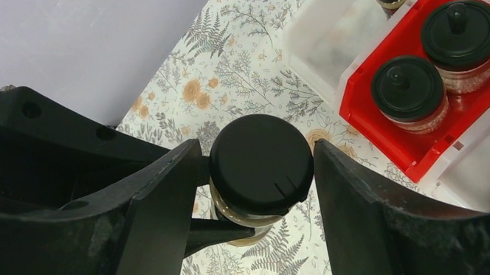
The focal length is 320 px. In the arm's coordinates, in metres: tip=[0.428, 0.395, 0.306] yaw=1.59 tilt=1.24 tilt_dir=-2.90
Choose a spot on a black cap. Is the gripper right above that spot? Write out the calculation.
Black cap: at (260, 158)
Going straight down, the gripper lands at: (255, 140)
Offset right in the image ≈ 0.014 m
Offset up in the image ≈ -0.011 m
Image right, in the arm's axes = (cos(yaw), sin(yaw)) = (cos(1.59), sin(1.59)) = (-0.019, 1.000)
Image up, in the arm's axes = (-sin(yaw), cos(yaw)) = (-1.000, -0.019)
Move = offset right × image right + offset up × image up = 0.014 × (-0.019, 1.000) + (-0.011) × (-1.000, -0.019) = (0.011, 0.014) m
Target = tip + move = (0.428, 0.395) + (0.011, 0.014) = (0.439, 0.409) m
Distance to move = √(0.011² + 0.014²) = 0.018 m
Lined up (within 0.02 m)? 0.018 < 0.02, so yes
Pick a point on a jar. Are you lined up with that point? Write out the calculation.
Jar: at (409, 97)
Going straight down, the gripper lands at: (255, 140)
Offset right in the image ≈ 0.046 m
Offset up in the image ≈ 0.062 m
Image right, in the arm's axes = (cos(yaw), sin(yaw)) = (cos(1.59), sin(1.59)) = (-0.019, 1.000)
Image up, in the arm's axes = (-sin(yaw), cos(yaw)) = (-1.000, -0.019)
Move = offset right × image right + offset up × image up = 0.046 × (-0.019, 1.000) + 0.062 × (-1.000, -0.019) = (-0.063, 0.045) m
Target = tip + move = (0.428, 0.395) + (-0.063, 0.045) = (0.365, 0.440) m
Distance to move = √((-0.063)² + 0.045²) = 0.077 m
Lined up (within 0.02 m)? 0.077 ≥ 0.02, so no
